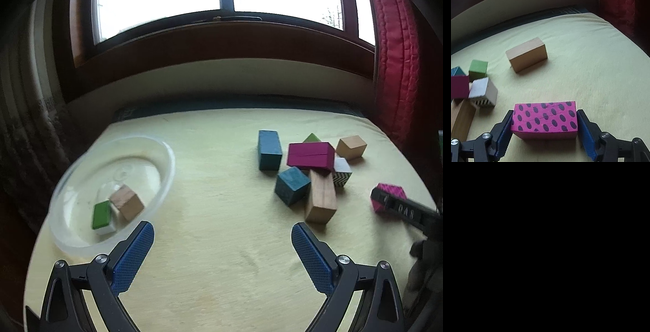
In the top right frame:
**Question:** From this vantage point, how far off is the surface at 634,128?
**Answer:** Approx. 9.2 centimetres

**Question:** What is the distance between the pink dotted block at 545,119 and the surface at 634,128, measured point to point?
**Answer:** Approx. 9.4 centimetres

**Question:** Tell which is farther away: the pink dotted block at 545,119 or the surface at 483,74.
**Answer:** The surface at 483,74

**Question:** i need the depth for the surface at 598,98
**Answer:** Approx. 12.5 centimetres

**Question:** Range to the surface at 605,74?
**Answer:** Approx. 14.5 centimetres

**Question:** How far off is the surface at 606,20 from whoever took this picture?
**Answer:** Approx. 30.7 centimetres

